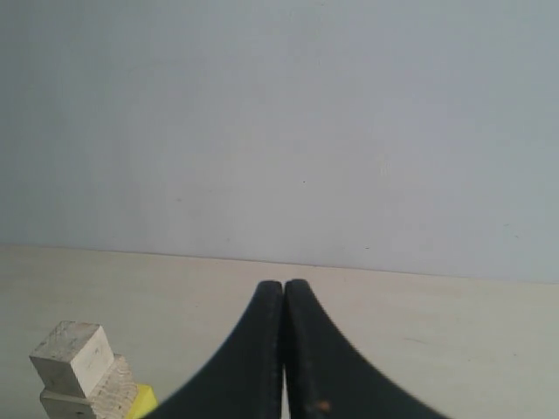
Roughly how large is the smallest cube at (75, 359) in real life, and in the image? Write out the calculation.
True size ~ 5.4 cm
Endpoints: (49, 335), (98, 381)
Size in the image = sqrt((98 - 49)**2 + (381 - 335)**2) = 67 px
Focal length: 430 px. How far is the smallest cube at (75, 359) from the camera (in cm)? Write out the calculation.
Distance from the camera = focal length * true size / size in the image = 430 * 5.4 / 67 = 34.7 cm
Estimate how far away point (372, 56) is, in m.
0.545
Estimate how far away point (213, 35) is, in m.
0.594
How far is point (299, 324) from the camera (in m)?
0.092
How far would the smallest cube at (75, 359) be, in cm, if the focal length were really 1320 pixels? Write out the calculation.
Distance from the camera = focal length * true size / size in the image = 1320 * 5.4 / 67 = 106.4 cm
